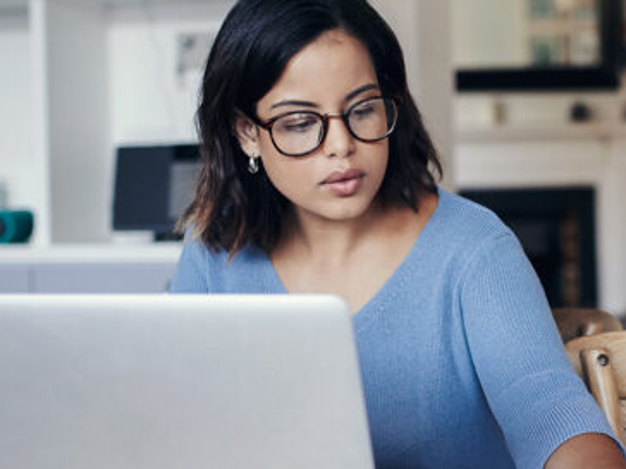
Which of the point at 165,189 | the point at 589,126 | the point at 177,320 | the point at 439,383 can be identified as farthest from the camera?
the point at 589,126

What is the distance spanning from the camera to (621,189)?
541 cm

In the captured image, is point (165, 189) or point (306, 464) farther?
point (165, 189)

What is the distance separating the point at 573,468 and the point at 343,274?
0.34 metres

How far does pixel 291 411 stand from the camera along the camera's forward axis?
64 cm

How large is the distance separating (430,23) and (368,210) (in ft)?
4.43

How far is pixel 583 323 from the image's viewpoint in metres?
1.13

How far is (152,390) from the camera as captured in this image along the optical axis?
66 cm

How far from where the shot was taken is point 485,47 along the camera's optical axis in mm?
5400

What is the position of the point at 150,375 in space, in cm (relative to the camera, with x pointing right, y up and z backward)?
(-9, -8, -65)

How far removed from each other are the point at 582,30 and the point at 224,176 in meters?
4.55

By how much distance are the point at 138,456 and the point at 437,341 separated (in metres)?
0.40

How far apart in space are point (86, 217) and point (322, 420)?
2.22 metres

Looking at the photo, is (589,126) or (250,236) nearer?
(250,236)

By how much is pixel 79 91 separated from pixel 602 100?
3.37 meters

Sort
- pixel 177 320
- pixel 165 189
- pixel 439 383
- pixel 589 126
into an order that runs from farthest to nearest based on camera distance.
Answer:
pixel 589 126 > pixel 165 189 > pixel 439 383 > pixel 177 320

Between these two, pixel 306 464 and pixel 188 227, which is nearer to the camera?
pixel 306 464

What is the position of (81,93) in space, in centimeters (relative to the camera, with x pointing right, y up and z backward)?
(-56, 34, -276)

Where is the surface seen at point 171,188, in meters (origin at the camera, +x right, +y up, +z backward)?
(-0.33, 0.11, -2.60)

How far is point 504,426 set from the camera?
89cm

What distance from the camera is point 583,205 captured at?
5.47m

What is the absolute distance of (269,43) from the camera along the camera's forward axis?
38.9 inches

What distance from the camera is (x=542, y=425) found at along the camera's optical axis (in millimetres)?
848
